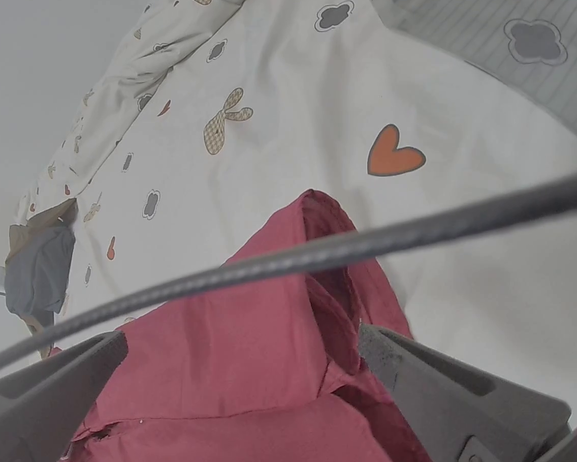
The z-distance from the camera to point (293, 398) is five inches.
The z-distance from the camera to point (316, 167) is eight inches.
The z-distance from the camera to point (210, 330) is eight inches.
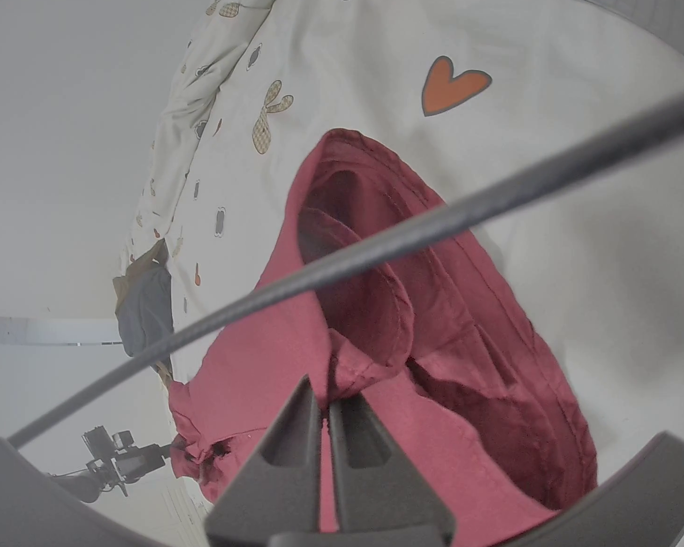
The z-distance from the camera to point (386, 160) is four inches.
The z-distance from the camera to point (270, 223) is nine inches.
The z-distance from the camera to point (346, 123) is six inches.
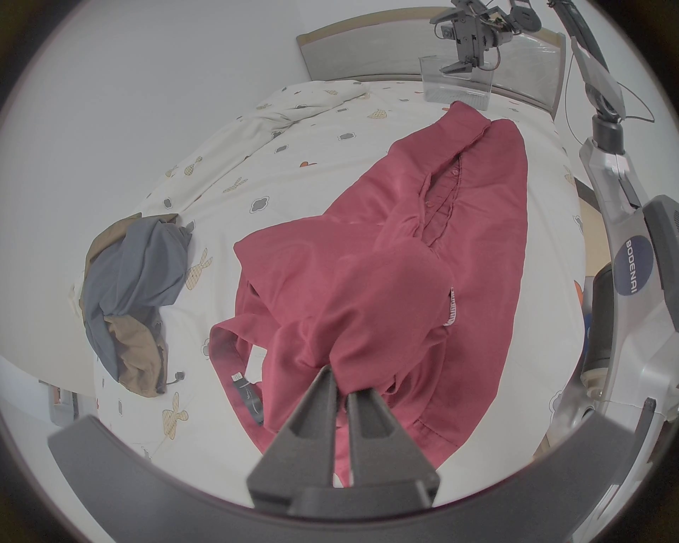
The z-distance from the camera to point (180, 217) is seventeen inches.
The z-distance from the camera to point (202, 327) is nine inches.
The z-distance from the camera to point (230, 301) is nine inches.
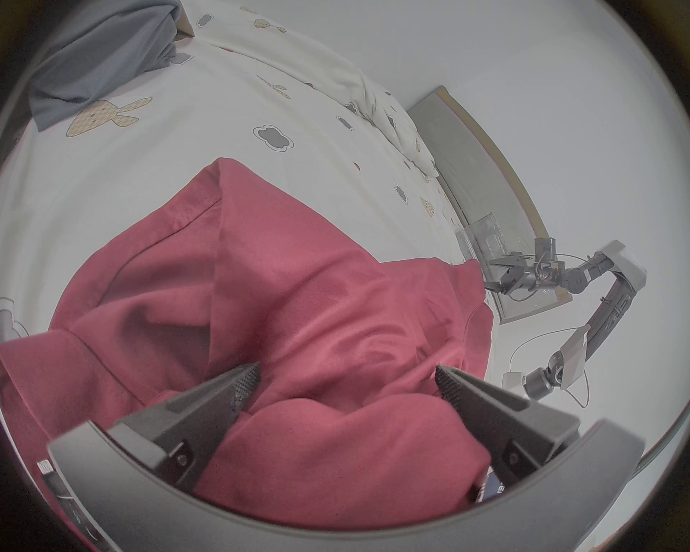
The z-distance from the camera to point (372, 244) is eight inches.
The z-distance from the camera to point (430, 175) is twenty-six inches.
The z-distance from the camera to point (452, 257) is eighteen inches.
